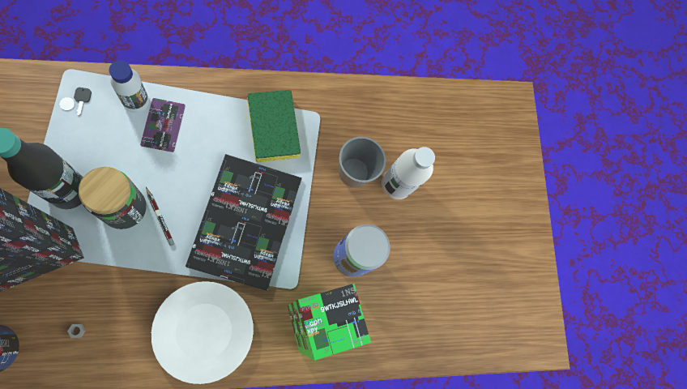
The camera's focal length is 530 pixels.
pixel 409,7 range from camera (m): 1.965
foreground pick, the cup near 360,161 vs pixel 641,150: cup near 360,161
estimated depth of the bottle near 128,87 (m): 0.786
additional distance pixel 114,33 beyond pixel 200,378 (m): 0.976
far object pixel 53,200 vs pixel 403,262: pixel 403,262
depth at the book near 245,223 (m): 0.842
the cup near 360,161 to the bottle near 128,87 dist (m): 0.385
